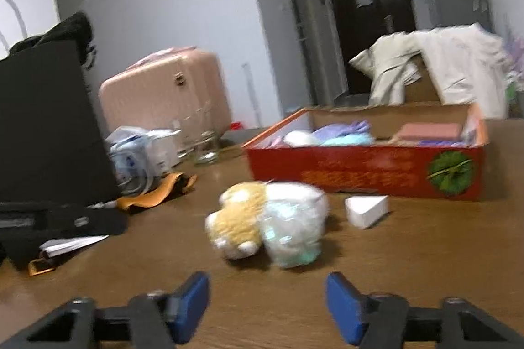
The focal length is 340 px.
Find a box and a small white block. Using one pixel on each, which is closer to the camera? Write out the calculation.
Box: pixel (363, 173), depth: about 41.2 cm
Small white block: pixel (365, 210), depth: about 36.1 cm
Depths: 36.1 < 41.2
Closer: small white block
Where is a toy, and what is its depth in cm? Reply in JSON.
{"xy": [240, 219], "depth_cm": 34.7}
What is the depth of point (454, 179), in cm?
35.5
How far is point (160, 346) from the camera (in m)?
0.068
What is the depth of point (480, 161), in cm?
32.8
